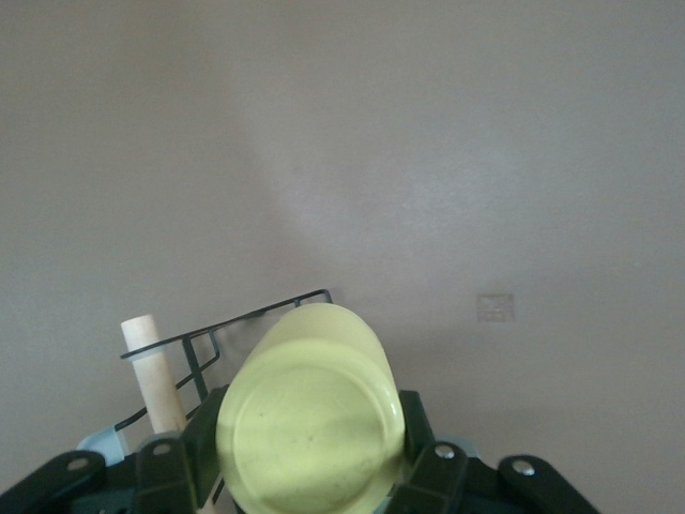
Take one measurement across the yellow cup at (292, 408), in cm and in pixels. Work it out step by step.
True size: about 5.8 cm
Opposite edges: (221, 408), (401, 408)
Size in pixels = 401 - 221 = 180 px
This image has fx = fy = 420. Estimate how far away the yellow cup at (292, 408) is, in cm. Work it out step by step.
Distance = focal length * true size / size in pixels = 420 * 5.8 / 180 = 13.5 cm
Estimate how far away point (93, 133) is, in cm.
38.0
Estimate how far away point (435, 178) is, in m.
0.346
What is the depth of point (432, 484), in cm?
9.8
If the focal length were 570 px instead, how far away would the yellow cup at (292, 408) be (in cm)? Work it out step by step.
Distance = focal length * true size / size in pixels = 570 * 5.8 / 180 = 18.4 cm
